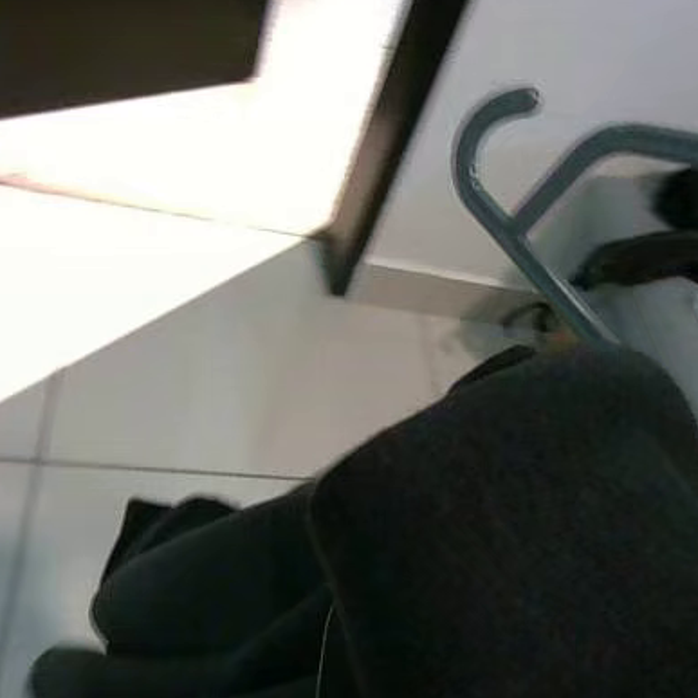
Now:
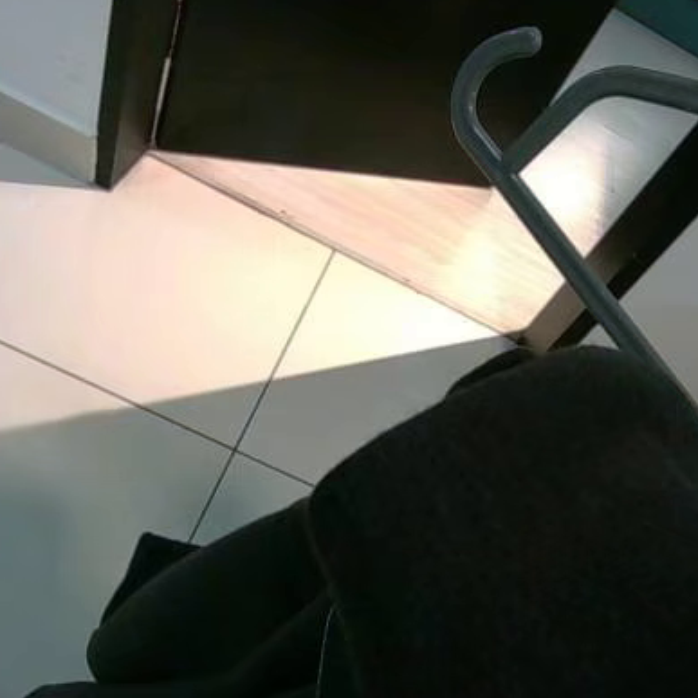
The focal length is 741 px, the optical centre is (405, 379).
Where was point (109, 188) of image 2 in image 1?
out of view
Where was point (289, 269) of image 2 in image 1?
[48, 238]
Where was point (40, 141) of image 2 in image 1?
out of view
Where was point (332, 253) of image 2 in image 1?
[92, 205]
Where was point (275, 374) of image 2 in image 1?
[65, 363]
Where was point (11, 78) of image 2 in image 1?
out of view
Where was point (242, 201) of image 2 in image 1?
out of view
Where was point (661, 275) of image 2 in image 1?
[436, 132]
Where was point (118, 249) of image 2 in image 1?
out of view
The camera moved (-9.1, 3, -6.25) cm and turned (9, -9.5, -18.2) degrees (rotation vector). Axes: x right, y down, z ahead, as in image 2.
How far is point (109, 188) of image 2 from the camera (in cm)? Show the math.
In image 1: out of view, so can't triangulate
Estimated depth ~ 119.4 cm
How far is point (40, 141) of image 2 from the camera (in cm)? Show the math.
In image 1: out of view, so can't triangulate
Estimated depth ~ 118.8 cm
